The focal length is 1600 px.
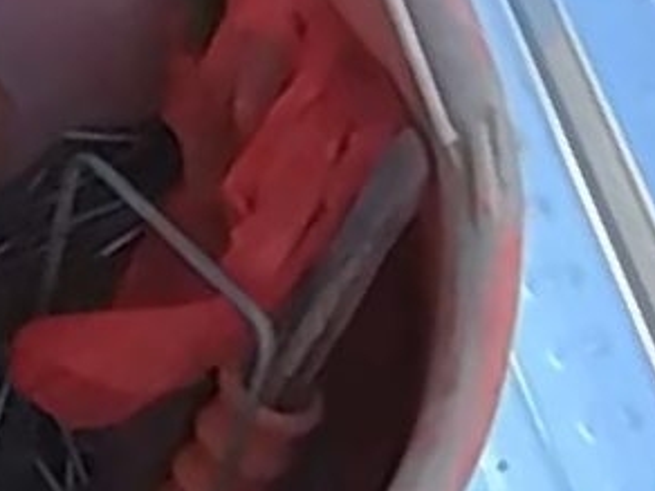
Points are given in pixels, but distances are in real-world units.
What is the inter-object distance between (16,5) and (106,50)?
0.114 ft

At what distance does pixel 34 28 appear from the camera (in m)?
0.559

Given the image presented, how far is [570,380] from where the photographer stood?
611 mm

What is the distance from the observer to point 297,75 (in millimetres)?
480

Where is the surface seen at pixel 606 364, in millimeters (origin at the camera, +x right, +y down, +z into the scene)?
(106, 45, 621)

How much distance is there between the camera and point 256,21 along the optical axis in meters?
0.466

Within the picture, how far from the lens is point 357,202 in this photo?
459 millimetres

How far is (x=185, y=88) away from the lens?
0.502 metres

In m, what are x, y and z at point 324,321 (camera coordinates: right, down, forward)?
(-0.001, 0.022, 0.473)

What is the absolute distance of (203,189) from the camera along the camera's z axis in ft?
1.665

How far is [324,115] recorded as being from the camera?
1.545 feet

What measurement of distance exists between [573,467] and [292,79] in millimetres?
202

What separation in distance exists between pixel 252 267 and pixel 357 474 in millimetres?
112

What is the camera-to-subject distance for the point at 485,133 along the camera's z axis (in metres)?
0.404

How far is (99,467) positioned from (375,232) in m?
0.163

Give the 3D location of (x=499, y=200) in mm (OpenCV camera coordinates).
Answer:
(42, -11, 397)
